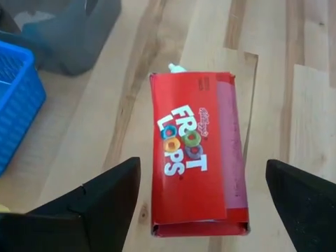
nearer of the spot at pixel (277, 102) and the upright red cereal box located at (197, 171)	the upright red cereal box located at (197, 171)
Euclidean distance the upright red cereal box located at (197, 171) to the spot at pixel (277, 102)	193 millimeters
depth at the spot at pixel (318, 182)	75 millimeters
